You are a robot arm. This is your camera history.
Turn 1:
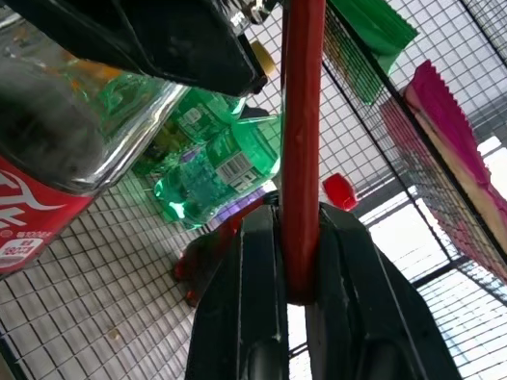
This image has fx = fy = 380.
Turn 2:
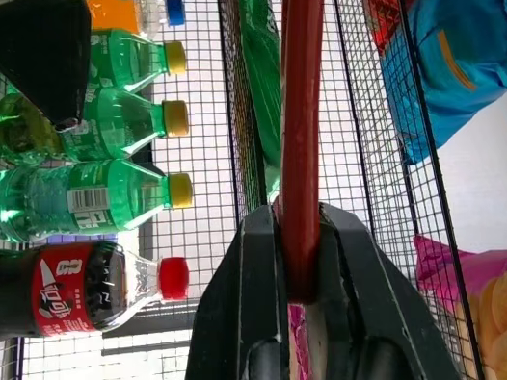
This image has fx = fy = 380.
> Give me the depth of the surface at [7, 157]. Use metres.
0.303 meters
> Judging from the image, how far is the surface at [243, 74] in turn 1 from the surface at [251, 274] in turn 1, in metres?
0.040 meters
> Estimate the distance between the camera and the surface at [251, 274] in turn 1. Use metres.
0.070 meters
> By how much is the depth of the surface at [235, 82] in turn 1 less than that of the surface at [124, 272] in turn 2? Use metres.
0.179 meters
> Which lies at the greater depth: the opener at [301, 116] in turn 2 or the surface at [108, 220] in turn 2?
The surface at [108, 220] in turn 2
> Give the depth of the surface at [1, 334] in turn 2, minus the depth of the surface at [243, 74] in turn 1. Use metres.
0.155 meters
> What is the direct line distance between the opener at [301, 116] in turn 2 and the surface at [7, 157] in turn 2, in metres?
0.309 meters
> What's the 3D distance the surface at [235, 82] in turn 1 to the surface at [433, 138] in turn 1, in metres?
0.151 meters
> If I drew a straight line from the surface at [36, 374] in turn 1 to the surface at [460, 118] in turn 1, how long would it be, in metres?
0.227 meters
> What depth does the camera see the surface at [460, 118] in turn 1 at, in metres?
0.180 meters
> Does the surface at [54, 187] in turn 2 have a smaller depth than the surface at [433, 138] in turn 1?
No
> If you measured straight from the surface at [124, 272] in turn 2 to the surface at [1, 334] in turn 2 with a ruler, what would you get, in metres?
0.080 meters
